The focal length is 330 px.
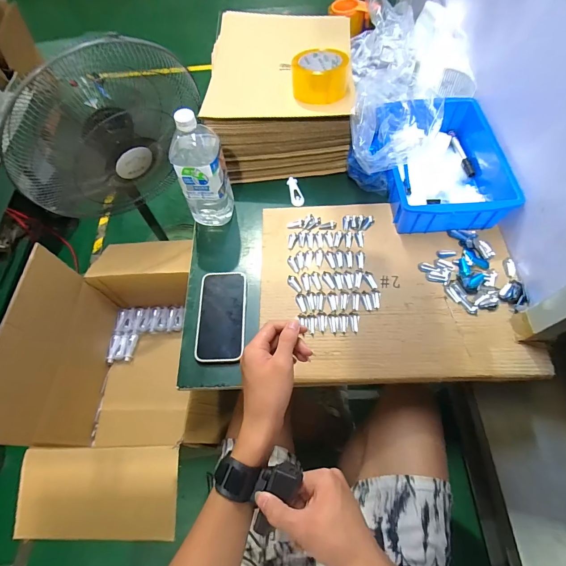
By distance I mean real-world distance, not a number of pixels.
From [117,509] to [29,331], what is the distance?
1.295 feet

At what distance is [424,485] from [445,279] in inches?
13.48

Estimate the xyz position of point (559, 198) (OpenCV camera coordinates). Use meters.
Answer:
(0.419, -0.128, 0.505)

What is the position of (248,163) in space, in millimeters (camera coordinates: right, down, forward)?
(-72, -250, 694)

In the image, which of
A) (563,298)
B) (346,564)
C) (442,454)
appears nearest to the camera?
(346,564)

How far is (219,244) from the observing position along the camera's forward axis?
66.3cm

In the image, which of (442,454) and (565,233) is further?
(442,454)

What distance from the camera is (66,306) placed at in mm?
763

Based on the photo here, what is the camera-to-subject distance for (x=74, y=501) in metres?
0.65

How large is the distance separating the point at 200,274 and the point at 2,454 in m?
1.17

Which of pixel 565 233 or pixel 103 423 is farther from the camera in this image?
pixel 103 423

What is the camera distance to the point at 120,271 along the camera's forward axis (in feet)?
2.78

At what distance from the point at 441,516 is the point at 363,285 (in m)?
0.38

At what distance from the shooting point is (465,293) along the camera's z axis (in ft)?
1.89

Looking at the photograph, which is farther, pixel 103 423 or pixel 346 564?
pixel 103 423

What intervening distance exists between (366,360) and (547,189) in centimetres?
39.3

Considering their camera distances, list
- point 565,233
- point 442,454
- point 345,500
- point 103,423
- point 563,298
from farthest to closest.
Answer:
point 103,423 > point 442,454 > point 565,233 > point 563,298 > point 345,500

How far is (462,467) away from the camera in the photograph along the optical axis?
3.556 ft

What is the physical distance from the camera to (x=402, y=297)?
0.58 meters

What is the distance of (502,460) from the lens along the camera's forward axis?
784mm

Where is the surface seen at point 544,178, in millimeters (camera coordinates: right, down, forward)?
(415, -166, 528)

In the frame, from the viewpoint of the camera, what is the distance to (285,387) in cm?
37.2

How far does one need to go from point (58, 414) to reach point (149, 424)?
24.4cm
